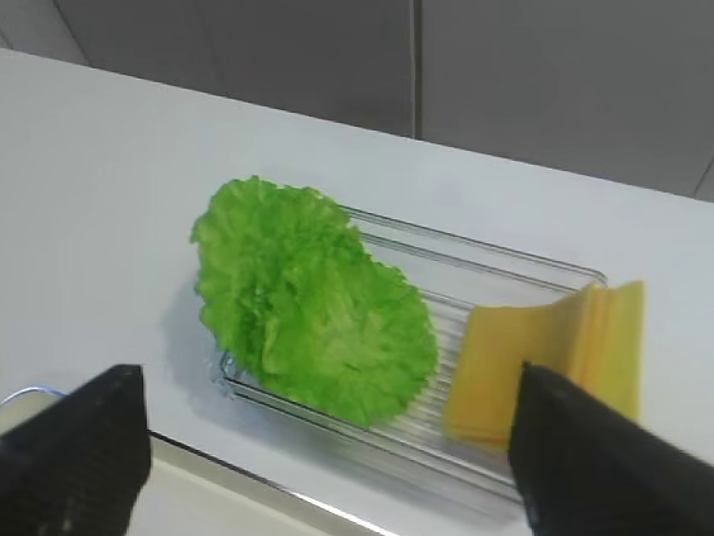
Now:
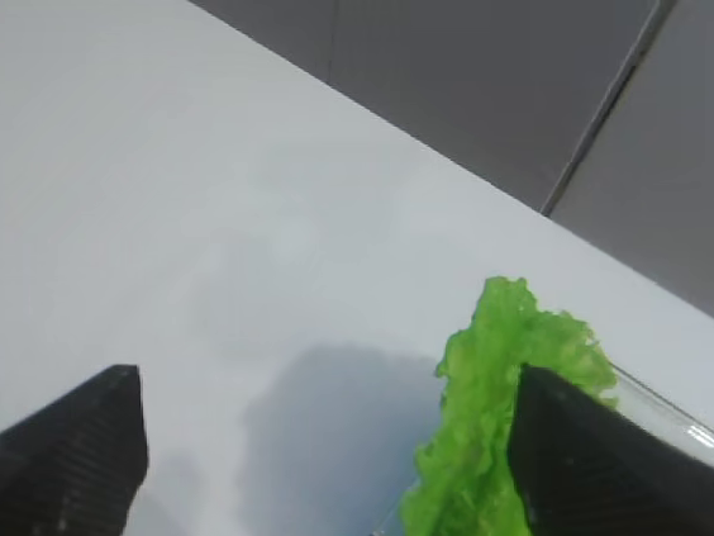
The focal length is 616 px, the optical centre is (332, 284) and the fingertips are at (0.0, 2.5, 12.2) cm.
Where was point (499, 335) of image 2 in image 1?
[241, 212]
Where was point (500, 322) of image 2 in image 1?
[240, 204]
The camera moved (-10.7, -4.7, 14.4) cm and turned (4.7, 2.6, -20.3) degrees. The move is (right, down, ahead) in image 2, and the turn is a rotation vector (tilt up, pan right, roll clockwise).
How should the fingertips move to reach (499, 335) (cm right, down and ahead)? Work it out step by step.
In image 1: (241, 212)
Lens distortion: small
With the camera's turn undone = (241, 212) rotated by (-4.7, -2.6, 20.3) degrees = (236, 230)
Shift in x = 236 - 499 = -263 px
Pixels from centre = 236 - 332 = -96 px
Depth = (focal length · move right - pixels from centre · move ahead) / shift = (616 · (-10.7) - (-96) · 14.4) / (-263) = (-6591.2 - (-1382.4)) / (-263) = -5208.8 / (-263) = 19.8 cm
Right of the camera = (x - centre x) · depth / focal length = (499 - 332) · 19.8 / 616 = 5.4 cm
Down from the camera = (y - centre y) · depth / focal length = (335 - 284) · 19.8 / 616 = 1.6 cm
From the fingertips = (right, down, depth) - fingertips = (5.4, 1.6, 19.8) - (0.0, 2.5, 12.2) = (5.4, -0.9, 7.6) cm
Between the fingers? no
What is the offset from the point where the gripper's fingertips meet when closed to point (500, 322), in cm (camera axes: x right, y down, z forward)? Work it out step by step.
In image 1: (240, 204)
Lens distortion: small
With the camera's turn undone = (240, 204) rotated by (-4.7, -2.6, 20.3) degrees = (237, 222)
Shift in x = 237 - 500 = -263 px
Pixels from centre = 237 - 332 = -95 px
Depth = (focal length · move right - pixels from centre · move ahead) / shift = (616 · (-10.7) - (-95) · 14.4) / (-263) = (-6591.2 - (-1368)) / (-263) = -5223.2 / (-263) = 19.9 cm
Right of the camera = (x - centre x) · depth / focal length = (500 - 332) · 19.9 / 616 = 5.4 cm
Down from the camera = (y - centre y) · depth / focal length = (322 - 284) · 19.9 / 616 = 1.2 cm
From the fingertips = (right, down, depth) - fingertips = (5.4, 1.2, 19.9) - (0.0, 2.5, 12.2) = (5.4, -1.3, 7.7) cm
Between the fingers? no
